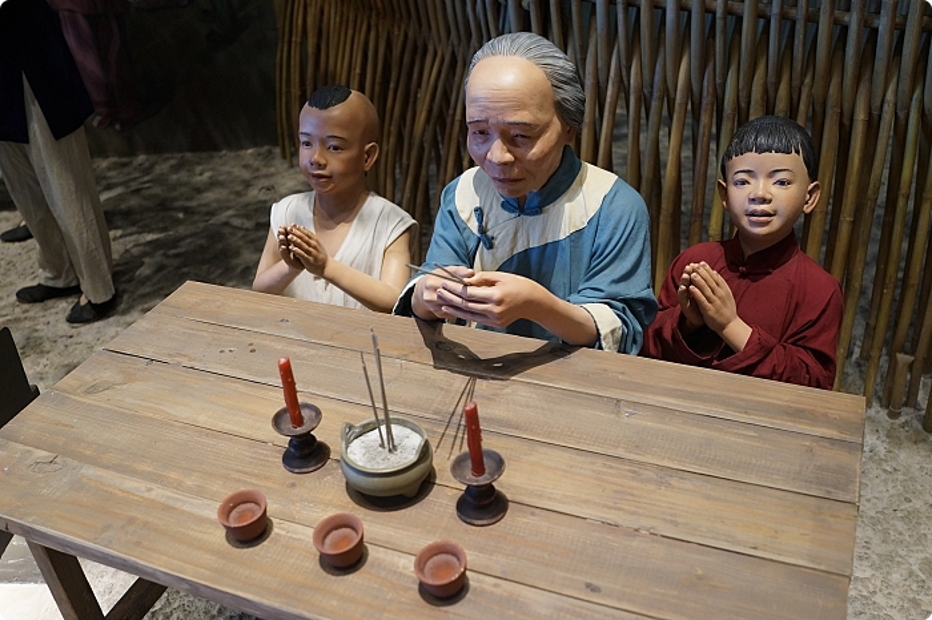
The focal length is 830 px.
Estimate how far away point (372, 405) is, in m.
1.464
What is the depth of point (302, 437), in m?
1.519
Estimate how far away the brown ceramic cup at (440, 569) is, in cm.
125.4
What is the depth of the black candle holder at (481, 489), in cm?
137.9
